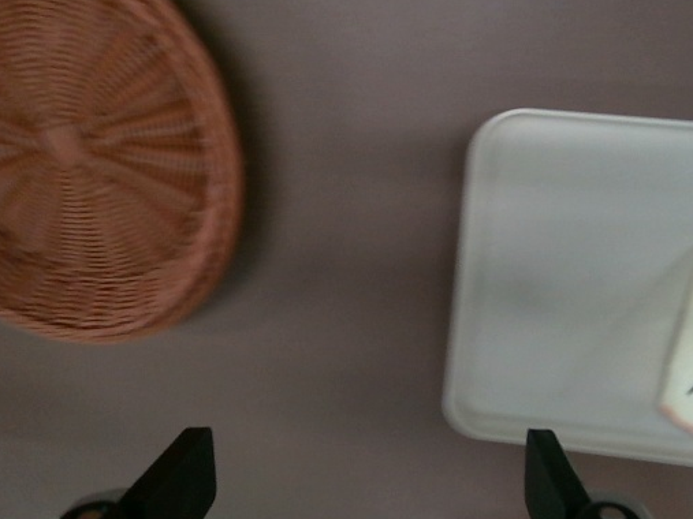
Operator: How far do I shift left or right to line up with the basket at (x=107, y=170)?
Robot: left 21.5 cm
Operator: For alignment with the basket at (x=107, y=170), how much vertical motion in the tool frame does the gripper need?
Robot: up 8.4 cm
Operator: Suppose you drive the end effector forward by 20 cm. Would you still come up short of the basket at (x=107, y=170)?
Robot: yes
